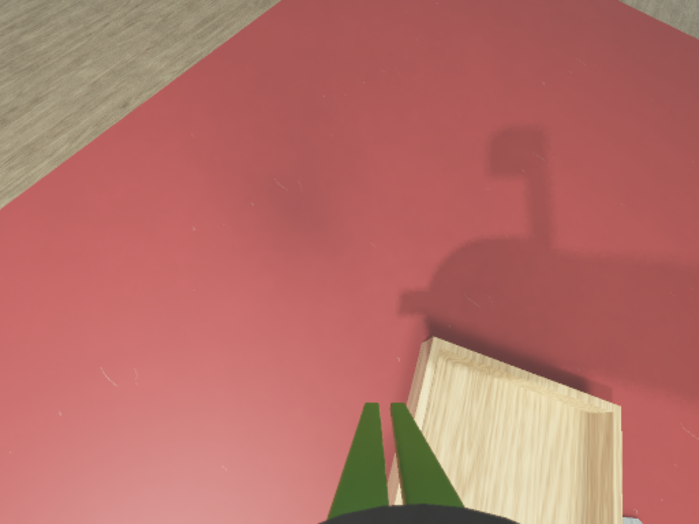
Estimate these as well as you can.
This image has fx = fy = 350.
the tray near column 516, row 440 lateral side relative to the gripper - right
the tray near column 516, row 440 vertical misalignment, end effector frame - 11.2 centimeters down
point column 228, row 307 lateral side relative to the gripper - left
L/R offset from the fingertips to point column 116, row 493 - 17.3 centimeters to the left
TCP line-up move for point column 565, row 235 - 21.3 centimeters to the right, 4.0 centimeters up
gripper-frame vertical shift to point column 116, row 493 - 11.4 centimeters down
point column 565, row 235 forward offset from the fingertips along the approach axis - 25.8 centimeters
